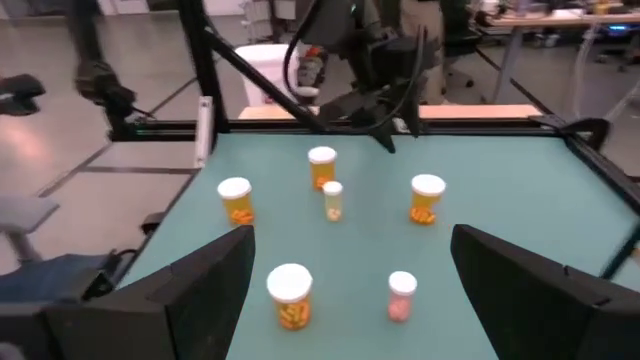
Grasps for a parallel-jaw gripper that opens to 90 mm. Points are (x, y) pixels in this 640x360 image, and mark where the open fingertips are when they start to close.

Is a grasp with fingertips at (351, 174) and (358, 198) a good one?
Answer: No

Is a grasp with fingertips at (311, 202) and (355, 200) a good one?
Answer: Yes

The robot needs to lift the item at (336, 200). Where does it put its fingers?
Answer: [[318, 203], [348, 202]]

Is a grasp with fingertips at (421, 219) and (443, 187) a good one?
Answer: Yes

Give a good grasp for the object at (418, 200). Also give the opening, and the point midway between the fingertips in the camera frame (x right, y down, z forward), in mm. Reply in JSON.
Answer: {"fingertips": [[402, 195], [448, 204]], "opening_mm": 66, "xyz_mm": [153, 27, 475]}

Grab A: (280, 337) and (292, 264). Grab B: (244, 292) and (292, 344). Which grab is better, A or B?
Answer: A

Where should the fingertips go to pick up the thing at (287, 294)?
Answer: [[261, 305], [322, 290]]

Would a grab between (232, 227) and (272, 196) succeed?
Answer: No

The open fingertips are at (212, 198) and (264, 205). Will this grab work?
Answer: Yes

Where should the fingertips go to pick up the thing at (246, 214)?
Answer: [[216, 207], [259, 196]]

